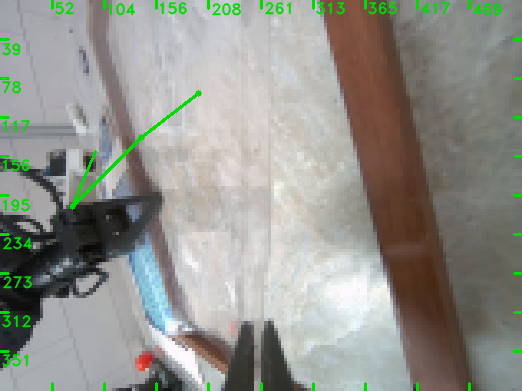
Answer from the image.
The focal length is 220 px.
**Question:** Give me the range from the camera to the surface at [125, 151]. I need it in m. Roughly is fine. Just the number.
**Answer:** 0.32

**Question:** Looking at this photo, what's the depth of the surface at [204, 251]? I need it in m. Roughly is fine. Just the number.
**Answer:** 0.23

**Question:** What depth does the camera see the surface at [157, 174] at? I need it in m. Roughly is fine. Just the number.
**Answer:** 0.29

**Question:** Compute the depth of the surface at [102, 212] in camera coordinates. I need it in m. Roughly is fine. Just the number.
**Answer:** 0.28

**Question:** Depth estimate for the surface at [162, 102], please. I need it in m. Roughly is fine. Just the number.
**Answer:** 0.23

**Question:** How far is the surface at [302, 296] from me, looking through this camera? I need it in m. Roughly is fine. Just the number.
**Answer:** 0.14

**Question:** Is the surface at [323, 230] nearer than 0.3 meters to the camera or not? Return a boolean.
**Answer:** True

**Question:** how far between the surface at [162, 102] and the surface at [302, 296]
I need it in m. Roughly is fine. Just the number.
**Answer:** 0.22

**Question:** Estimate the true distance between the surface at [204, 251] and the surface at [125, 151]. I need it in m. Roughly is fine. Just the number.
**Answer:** 0.20

